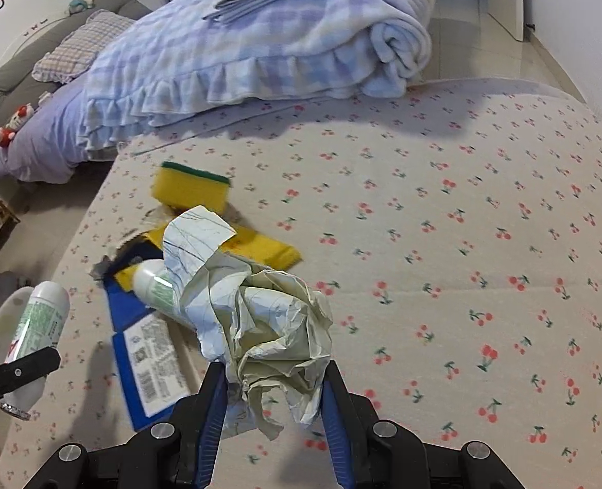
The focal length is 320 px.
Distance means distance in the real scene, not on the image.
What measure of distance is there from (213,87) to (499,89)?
1.279 ft

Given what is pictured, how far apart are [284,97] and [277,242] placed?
216mm

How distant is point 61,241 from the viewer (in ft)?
3.140

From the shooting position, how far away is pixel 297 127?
0.375 metres

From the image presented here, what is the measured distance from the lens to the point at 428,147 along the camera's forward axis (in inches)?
11.97

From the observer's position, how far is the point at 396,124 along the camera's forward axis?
0.337m

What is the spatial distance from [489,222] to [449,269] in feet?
0.210

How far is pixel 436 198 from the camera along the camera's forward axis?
262 mm

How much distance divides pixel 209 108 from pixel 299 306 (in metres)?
0.417

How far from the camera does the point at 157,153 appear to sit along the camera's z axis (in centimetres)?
43.2

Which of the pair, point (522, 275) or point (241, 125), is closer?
point (522, 275)

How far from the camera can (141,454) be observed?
2.20 inches

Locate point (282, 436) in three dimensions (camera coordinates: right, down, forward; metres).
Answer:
(-0.010, 0.122, 0.176)

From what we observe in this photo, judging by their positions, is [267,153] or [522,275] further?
[267,153]

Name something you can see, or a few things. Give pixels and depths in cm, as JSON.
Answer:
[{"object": "crumpled paper wad", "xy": [265, 324], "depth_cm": 10.7}, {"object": "folded blue checked blanket", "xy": [271, 47], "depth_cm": 32.2}]

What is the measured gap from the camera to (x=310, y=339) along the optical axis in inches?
4.21

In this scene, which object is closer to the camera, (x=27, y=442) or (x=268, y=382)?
(x=268, y=382)

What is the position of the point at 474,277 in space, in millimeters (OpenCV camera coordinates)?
(130, 20, 212)
